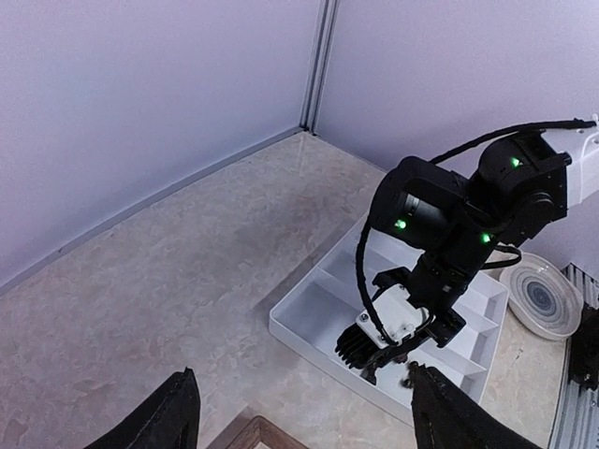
The white tray at column 309, row 320 — how far ahead of the fingertips along the approach axis (inches)? Digits only.
9.7
How far laterally do the gripper fingers have to travel to be aligned with the white tray at column 309, row 320 (inches)?
0.4 right
